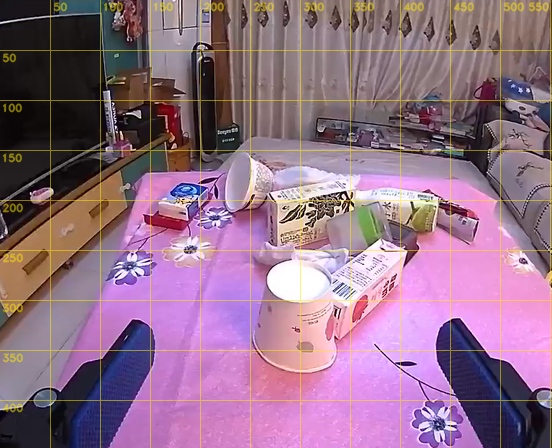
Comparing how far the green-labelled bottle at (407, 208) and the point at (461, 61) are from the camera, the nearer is the green-labelled bottle at (407, 208).
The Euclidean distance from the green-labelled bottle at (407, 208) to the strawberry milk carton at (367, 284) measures 0.199 m.
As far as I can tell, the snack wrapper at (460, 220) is 0.473 m from the camera.
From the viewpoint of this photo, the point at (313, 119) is 2.958 m away.
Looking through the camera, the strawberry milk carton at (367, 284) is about 0.323 m away.
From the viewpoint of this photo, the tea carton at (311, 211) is 0.446 m away.
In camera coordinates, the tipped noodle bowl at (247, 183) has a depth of 0.507 m.
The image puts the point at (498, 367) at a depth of 0.070 m.
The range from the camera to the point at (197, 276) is 0.410 m.
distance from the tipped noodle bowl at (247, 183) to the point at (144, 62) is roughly 2.477 m
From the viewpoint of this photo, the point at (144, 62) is 2.408 m away.
